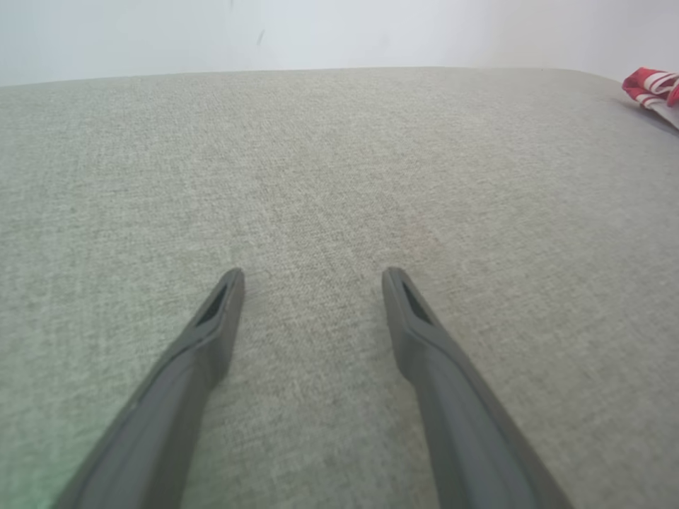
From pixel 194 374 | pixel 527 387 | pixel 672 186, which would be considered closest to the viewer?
pixel 194 374

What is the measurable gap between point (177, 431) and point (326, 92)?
0.752 ft

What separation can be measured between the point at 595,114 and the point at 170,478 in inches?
14.48

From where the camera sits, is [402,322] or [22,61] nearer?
[402,322]

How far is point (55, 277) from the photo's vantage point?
93mm

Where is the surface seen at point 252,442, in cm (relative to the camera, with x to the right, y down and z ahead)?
(-2.0, 4.4, 7.5)

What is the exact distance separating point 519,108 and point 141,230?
273 millimetres

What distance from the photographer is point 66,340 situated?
0.08 meters

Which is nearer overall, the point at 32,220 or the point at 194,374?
the point at 194,374

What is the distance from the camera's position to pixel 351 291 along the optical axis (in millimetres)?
109

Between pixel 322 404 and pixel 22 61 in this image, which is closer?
pixel 322 404

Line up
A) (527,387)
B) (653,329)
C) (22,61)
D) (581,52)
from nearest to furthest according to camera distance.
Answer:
(527,387)
(653,329)
(22,61)
(581,52)

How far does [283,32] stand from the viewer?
0.44 m

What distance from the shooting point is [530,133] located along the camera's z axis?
9.16 inches

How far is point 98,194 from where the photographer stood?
121 millimetres

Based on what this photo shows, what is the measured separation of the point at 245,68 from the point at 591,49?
2.273 feet

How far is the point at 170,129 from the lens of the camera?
16.6 centimetres

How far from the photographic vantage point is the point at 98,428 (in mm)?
70

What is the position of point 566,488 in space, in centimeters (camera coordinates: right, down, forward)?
(5.6, 5.7, 8.3)

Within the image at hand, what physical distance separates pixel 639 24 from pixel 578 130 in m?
0.75

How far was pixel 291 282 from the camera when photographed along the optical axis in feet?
0.35

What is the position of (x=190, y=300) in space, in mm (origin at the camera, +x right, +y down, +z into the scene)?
(-43, 13, 96)

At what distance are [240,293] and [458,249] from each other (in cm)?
8.0
